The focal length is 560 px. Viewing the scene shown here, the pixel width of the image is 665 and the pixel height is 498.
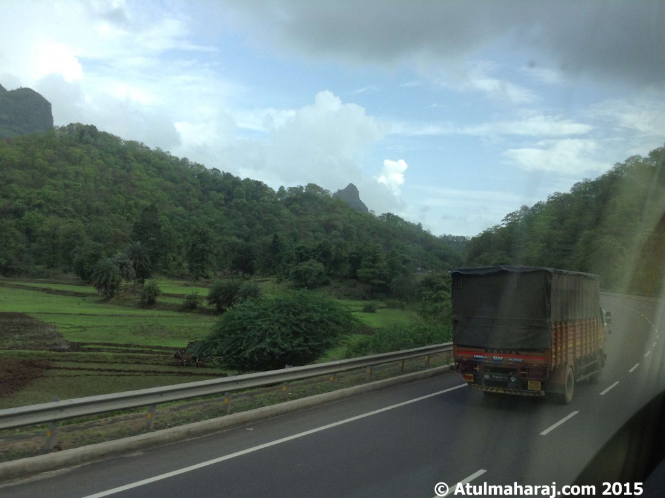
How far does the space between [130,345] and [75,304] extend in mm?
27018

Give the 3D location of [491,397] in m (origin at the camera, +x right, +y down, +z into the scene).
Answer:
(3.72, 3.47, 13.13)

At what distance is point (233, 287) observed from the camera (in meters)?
53.9

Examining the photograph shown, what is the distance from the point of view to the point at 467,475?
7.13 meters

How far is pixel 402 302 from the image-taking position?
5529 cm

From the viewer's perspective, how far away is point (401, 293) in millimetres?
56038

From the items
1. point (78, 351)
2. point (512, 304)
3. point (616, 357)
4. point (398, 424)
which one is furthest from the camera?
point (78, 351)

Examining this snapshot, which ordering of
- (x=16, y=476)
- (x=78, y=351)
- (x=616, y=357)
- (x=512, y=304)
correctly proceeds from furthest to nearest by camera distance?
(x=78, y=351) > (x=616, y=357) > (x=512, y=304) > (x=16, y=476)

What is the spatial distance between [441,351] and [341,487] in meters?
12.2

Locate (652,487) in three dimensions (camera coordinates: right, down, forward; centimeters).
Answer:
(341, 255, 600)

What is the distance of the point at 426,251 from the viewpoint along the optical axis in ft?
225

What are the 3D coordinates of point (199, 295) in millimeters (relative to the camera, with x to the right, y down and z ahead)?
(-15218, 5367, 64170)

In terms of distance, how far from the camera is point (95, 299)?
229ft

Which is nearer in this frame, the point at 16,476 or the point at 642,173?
the point at 16,476

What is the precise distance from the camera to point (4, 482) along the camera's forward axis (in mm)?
6382

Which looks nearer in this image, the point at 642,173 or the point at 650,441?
the point at 650,441

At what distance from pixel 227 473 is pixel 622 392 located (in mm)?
11048

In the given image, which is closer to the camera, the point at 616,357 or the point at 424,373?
the point at 424,373

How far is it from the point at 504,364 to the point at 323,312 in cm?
1139

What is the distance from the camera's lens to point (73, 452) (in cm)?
718

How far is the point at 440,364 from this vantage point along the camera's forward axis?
18363 mm

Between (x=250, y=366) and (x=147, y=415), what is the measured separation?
45.3 feet

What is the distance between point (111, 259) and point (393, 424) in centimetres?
7079
